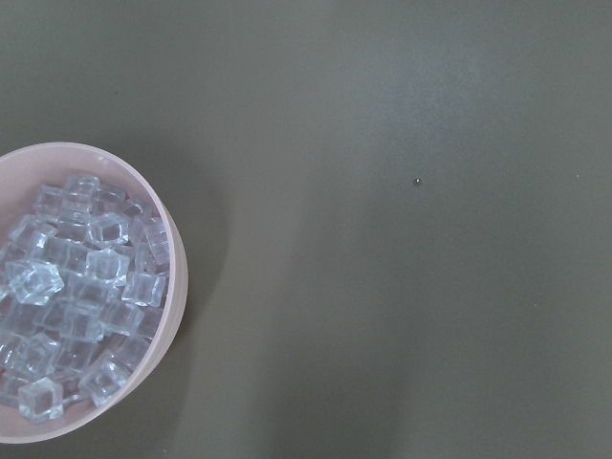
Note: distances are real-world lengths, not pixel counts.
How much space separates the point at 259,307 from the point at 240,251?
5.1 centimetres

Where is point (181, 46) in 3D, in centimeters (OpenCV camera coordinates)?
(-12.5, -18.0, 43.9)

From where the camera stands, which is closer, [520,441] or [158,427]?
[520,441]

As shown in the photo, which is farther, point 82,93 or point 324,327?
point 82,93

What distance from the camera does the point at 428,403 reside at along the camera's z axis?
1.085 feet

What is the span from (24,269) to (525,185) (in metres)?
0.386

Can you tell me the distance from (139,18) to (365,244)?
0.331m

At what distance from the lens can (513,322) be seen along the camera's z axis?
33.5cm

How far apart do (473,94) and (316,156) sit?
0.480 feet

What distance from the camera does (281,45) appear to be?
1.385 ft

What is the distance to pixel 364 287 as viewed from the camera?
1.173ft

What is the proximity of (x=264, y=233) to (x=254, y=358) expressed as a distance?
0.103 m

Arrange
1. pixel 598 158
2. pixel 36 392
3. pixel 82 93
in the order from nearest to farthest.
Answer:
1. pixel 36 392
2. pixel 598 158
3. pixel 82 93

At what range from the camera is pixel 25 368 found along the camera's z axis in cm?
31.6

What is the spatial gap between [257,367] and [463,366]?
0.521 feet

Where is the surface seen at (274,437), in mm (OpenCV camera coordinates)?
(-25, 161, 341)

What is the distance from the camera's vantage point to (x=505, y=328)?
13.19 inches

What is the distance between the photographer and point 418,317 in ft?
1.135

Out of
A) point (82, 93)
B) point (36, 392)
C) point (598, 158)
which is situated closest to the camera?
point (36, 392)

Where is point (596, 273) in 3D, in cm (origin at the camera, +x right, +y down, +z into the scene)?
(22.0, 3.5, 33.5)

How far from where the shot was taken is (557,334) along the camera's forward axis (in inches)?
12.95

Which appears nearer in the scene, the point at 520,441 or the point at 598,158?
the point at 520,441

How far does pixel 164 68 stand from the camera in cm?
43.5
